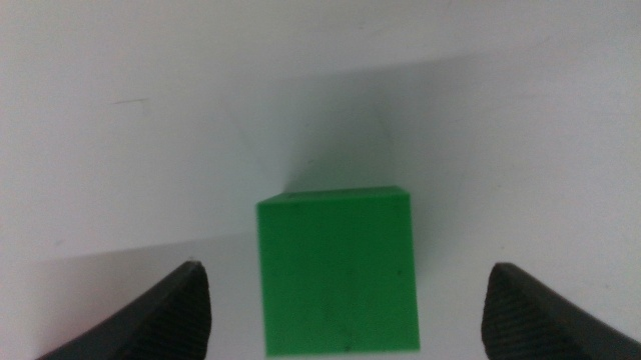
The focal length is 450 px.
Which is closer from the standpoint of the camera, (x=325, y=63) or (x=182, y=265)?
(x=182, y=265)

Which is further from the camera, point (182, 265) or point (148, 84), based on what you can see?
point (148, 84)

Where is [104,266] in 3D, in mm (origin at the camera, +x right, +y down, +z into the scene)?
(-94, 38, 198)

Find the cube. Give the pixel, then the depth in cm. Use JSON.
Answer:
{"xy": [337, 269], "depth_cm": 14.3}

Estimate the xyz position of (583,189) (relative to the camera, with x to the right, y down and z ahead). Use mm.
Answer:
(107, 4, 186)

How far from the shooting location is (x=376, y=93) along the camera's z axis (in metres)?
0.19

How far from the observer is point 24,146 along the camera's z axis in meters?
0.20

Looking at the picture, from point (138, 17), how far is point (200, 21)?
26 mm

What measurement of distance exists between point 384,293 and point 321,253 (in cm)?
2.4

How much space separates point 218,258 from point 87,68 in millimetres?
98

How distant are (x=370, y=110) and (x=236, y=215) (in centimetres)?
7.2

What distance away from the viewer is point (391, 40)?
187mm

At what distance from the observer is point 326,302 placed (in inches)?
5.68

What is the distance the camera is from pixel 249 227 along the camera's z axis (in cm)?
19.4

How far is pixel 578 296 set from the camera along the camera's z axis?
7.40 inches

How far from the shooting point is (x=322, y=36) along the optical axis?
18.8 cm

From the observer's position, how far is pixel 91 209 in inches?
7.75
